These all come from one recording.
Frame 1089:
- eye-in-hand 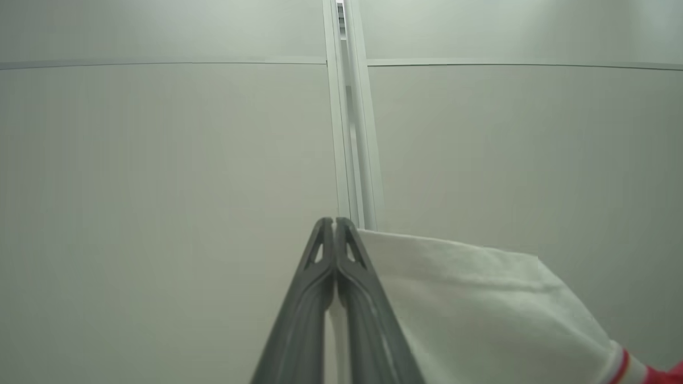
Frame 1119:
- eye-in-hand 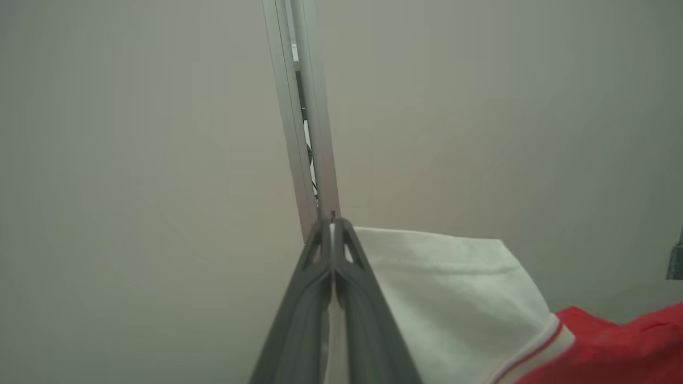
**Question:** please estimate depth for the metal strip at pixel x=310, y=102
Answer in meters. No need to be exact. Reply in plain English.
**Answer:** It's about 0.44m away.

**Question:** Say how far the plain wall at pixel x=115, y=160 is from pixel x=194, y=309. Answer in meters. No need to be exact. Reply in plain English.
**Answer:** Looks like 0.25m.

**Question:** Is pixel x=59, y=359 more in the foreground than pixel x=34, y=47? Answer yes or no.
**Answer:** No.

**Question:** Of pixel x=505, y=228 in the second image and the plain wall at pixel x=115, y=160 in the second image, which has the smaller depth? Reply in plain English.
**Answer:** The plain wall at pixel x=115, y=160 in the second image, by the look of it.

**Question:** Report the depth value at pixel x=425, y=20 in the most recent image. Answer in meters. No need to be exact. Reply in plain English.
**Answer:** Estimated at 0.45m.

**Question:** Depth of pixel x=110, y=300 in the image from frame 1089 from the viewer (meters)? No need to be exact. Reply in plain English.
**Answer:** It's 0.33m away.

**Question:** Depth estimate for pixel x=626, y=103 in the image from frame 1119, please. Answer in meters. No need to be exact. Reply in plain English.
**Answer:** I'd estimate 0.58m.

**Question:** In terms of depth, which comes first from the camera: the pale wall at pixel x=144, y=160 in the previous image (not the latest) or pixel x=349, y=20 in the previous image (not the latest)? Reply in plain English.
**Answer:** The pale wall at pixel x=144, y=160 in the previous image (not the latest), it seems.

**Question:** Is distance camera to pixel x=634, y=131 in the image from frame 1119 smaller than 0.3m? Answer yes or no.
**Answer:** No.

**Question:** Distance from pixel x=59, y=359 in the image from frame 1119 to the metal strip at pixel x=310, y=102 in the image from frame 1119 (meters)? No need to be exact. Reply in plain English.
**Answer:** roughly 0.56m

